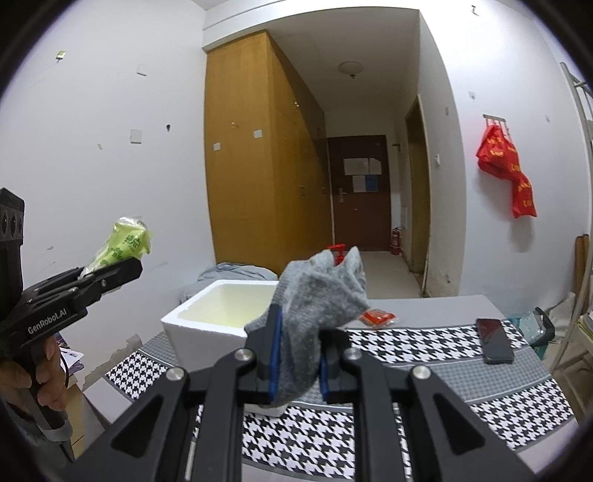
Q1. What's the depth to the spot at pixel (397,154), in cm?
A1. 328.9 cm.

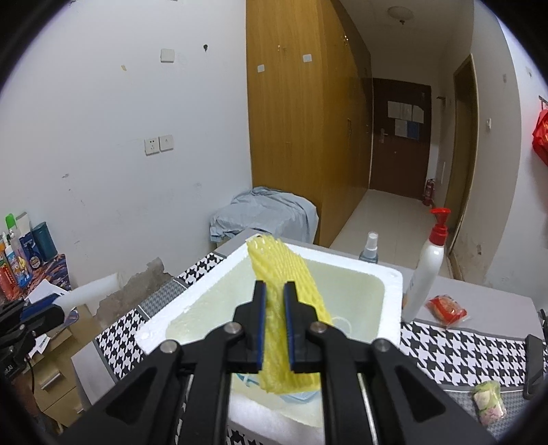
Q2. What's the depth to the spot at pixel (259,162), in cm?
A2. 155.4 cm.

